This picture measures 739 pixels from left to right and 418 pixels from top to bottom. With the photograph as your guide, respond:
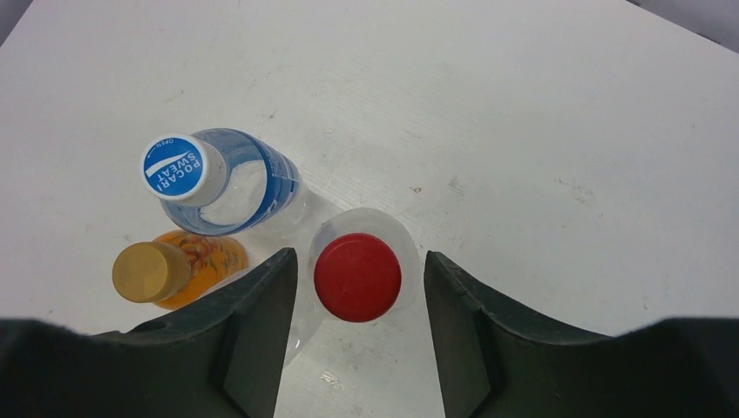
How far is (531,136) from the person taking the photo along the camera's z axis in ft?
1.214

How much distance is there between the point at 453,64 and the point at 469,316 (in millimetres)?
346

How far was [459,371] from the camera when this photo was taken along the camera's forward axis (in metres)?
0.094

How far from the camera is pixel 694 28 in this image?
1.235 feet

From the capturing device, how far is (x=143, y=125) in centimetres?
37.7

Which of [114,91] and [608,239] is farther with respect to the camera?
[114,91]

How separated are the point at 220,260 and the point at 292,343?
10.9cm

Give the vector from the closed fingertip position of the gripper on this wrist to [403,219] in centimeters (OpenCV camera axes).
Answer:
(3.8, -0.8, 21.3)

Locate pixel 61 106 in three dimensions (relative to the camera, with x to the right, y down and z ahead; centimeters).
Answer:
(-31.1, -10.4, 38.1)

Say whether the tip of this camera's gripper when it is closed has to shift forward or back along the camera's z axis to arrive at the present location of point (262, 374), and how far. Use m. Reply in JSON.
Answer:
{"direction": "back", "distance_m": 0.048}

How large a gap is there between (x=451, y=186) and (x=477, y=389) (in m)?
0.297

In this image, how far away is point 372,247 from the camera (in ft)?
0.435

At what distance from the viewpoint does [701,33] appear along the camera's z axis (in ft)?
1.237

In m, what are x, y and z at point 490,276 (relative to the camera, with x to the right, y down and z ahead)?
(0.116, 0.064, 0.355)

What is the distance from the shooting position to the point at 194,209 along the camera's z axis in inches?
7.26

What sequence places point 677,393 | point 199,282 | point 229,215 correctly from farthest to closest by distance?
point 199,282 → point 229,215 → point 677,393

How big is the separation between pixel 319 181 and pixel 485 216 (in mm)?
163

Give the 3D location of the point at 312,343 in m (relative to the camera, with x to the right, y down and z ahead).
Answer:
(-0.050, 0.125, 0.350)

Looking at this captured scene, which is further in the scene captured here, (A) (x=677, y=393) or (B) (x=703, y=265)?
(B) (x=703, y=265)

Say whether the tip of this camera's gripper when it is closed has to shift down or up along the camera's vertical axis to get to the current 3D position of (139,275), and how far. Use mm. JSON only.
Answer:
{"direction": "down", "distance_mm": 25}

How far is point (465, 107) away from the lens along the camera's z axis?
1.229 feet

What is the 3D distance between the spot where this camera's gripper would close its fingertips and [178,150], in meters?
0.087

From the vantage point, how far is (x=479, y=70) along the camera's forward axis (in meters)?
0.379

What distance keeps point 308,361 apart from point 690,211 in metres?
0.391

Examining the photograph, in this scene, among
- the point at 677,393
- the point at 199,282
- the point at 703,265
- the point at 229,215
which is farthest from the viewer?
the point at 703,265

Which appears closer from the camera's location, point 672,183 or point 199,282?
point 199,282

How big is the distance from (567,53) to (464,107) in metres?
0.121
